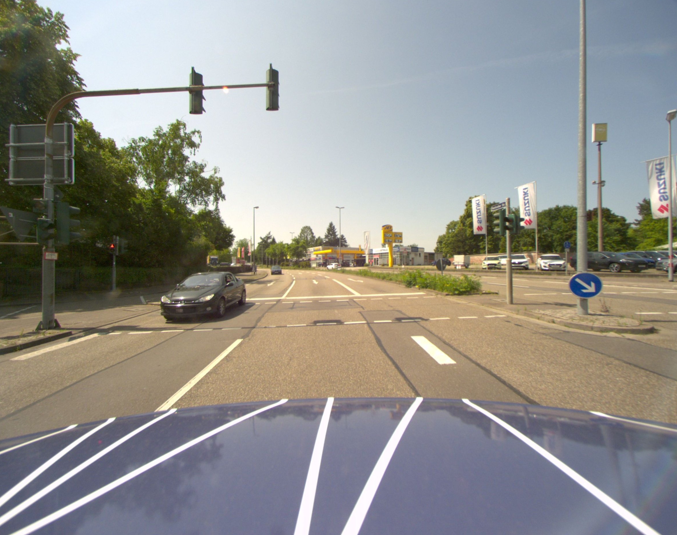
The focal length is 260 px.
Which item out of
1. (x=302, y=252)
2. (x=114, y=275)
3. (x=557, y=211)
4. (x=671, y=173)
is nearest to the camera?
(x=114, y=275)

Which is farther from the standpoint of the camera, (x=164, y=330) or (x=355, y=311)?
(x=355, y=311)

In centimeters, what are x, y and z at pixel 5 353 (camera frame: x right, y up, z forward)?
(-662, -169, 502)

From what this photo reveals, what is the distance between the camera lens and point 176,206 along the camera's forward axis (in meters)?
22.6

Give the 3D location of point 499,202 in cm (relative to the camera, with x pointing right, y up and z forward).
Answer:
(4666, 1874, 7764)

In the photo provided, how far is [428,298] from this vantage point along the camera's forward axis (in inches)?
457

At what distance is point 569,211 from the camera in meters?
79.6

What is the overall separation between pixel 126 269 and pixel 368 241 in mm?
45292

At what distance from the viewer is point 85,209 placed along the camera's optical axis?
53.5ft

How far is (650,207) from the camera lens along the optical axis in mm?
18326

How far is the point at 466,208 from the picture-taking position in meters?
71.4

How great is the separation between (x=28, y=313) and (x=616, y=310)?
20.5m

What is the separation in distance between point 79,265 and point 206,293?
14.1 metres

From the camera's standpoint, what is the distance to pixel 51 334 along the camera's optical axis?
668cm

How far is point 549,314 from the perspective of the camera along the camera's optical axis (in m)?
7.63

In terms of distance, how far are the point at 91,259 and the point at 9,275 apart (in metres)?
3.45

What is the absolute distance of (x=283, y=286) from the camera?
19734 millimetres

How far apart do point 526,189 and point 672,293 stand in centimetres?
1511

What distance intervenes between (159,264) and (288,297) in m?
13.6

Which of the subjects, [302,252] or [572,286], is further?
[302,252]

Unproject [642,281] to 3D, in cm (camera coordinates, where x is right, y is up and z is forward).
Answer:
(1957, -89, 1747)

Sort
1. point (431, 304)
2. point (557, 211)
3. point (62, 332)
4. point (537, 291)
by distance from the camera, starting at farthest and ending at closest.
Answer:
1. point (557, 211)
2. point (537, 291)
3. point (431, 304)
4. point (62, 332)

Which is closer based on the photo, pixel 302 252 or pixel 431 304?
pixel 431 304
